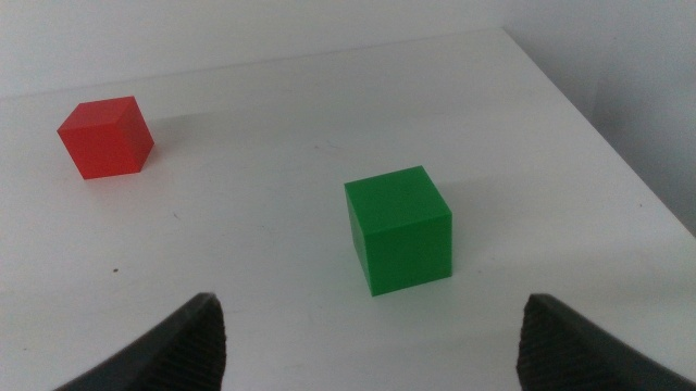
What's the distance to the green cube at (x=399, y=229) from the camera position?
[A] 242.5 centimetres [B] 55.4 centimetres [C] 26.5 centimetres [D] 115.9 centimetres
[C]
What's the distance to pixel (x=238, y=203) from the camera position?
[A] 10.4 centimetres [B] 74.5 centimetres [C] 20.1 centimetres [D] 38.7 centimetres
[D]
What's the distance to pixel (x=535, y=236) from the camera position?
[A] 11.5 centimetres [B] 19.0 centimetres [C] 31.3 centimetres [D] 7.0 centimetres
[C]
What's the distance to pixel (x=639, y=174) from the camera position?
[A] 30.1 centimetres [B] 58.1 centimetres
[B]
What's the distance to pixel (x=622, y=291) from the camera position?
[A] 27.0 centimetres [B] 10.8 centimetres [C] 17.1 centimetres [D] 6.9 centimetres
[A]
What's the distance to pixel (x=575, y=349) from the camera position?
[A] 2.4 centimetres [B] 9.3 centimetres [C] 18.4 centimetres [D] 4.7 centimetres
[B]
